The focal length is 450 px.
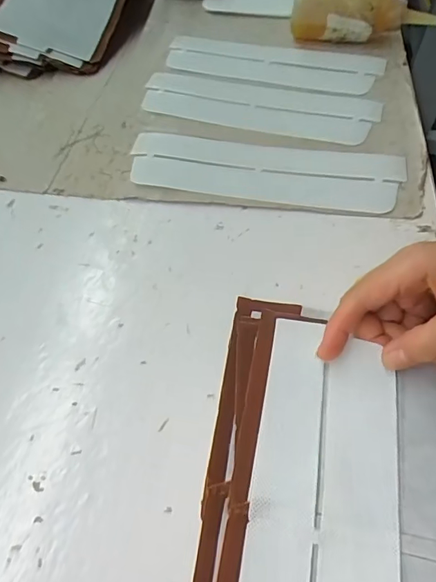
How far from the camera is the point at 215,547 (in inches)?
8.63

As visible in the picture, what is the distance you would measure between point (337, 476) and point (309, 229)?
179mm

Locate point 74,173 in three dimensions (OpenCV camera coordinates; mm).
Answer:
(-122, -100, 378)

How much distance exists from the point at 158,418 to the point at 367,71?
0.402m

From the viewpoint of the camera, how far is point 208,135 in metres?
0.410

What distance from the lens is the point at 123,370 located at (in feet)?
0.910

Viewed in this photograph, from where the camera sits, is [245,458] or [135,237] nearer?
[245,458]

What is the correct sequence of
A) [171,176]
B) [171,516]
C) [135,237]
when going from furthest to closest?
[171,176], [135,237], [171,516]

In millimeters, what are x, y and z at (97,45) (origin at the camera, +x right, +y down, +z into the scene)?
(-132, -269, 486)

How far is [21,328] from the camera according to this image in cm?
29.3

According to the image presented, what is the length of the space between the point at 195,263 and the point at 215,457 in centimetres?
13.7

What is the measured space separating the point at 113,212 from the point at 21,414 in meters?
0.168

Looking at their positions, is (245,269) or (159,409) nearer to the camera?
(159,409)

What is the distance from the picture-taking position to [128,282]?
31.5 centimetres

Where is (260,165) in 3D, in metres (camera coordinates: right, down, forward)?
(0.035, -0.106, 0.383)

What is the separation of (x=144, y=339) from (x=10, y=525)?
4.81 inches

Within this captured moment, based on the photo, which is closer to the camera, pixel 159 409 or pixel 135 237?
pixel 159 409

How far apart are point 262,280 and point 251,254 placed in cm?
2.5

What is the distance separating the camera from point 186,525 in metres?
0.227

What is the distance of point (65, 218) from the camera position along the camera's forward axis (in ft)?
1.151

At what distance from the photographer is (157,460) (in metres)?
0.247

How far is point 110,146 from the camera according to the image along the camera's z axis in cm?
40.3

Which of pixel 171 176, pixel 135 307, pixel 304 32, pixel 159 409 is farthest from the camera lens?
pixel 304 32
